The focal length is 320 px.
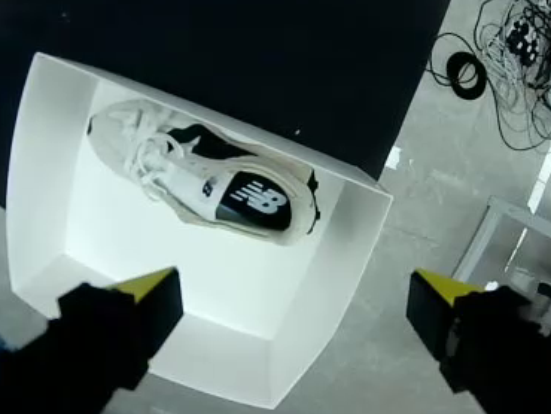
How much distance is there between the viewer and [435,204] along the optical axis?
1217 millimetres

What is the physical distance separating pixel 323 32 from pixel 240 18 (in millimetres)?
106

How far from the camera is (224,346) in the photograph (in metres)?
0.420

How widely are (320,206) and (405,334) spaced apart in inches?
54.11

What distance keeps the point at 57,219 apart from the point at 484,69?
4.908 feet

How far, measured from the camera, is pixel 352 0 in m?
0.324

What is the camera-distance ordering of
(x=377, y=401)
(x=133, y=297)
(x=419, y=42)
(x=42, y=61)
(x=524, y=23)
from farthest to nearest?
(x=377, y=401)
(x=524, y=23)
(x=419, y=42)
(x=42, y=61)
(x=133, y=297)

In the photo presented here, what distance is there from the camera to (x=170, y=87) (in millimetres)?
362

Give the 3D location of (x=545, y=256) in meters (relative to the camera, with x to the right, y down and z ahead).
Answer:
(1.470, 0.343, 1.239)

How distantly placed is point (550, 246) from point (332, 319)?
1706mm

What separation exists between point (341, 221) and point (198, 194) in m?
0.166

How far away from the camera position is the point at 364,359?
1.477 metres

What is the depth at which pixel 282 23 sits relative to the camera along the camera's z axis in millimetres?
337

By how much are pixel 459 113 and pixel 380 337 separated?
112.0 centimetres

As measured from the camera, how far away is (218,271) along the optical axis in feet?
1.404

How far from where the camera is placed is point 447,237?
4.151ft

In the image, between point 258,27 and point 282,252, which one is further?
point 282,252

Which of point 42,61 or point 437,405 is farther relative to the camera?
point 437,405

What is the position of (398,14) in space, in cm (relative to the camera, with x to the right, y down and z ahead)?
(15.9, -24.6, 32.7)

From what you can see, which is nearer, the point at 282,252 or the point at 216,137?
the point at 216,137

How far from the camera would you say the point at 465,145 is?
1.135m

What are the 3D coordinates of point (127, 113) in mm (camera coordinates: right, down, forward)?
(-164, -97, 306)

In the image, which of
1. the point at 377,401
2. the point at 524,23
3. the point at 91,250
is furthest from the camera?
the point at 377,401
